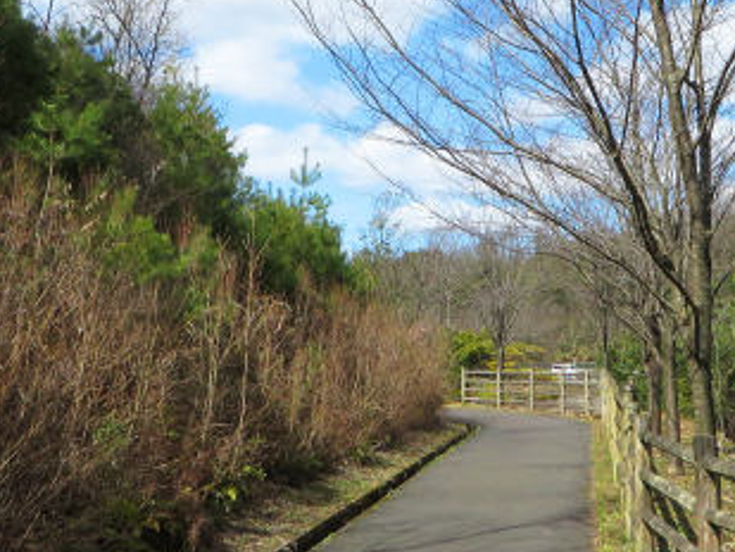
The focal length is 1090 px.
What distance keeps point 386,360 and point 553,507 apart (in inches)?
248

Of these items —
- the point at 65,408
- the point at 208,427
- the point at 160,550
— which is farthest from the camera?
the point at 208,427

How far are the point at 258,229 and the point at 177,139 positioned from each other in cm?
183

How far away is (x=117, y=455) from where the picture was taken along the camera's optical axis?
7.61 metres

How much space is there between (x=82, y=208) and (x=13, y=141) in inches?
112

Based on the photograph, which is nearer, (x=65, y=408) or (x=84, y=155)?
(x=65, y=408)

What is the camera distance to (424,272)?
5731 centimetres

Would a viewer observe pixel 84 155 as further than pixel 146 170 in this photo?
No

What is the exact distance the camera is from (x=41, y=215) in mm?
7697

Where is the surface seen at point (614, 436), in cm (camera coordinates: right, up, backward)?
(348, -226, -1522)

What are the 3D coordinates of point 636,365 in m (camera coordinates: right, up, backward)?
(7.73, -2.57, -30.93)

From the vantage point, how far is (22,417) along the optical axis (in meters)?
6.33

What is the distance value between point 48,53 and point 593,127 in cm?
1051

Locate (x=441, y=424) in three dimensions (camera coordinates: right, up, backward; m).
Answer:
(1.78, -3.51, -26.09)

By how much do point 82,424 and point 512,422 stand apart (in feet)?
85.0

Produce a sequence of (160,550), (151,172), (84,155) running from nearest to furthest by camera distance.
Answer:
1. (160,550)
2. (84,155)
3. (151,172)

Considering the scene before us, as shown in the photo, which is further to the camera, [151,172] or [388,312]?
[388,312]

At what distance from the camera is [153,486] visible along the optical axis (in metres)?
8.86

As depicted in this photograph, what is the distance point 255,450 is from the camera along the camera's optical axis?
12303 mm

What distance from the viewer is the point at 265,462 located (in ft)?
42.7

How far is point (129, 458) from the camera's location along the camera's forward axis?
8.15 meters

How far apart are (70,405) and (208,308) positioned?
488cm

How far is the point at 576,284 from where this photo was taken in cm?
2022
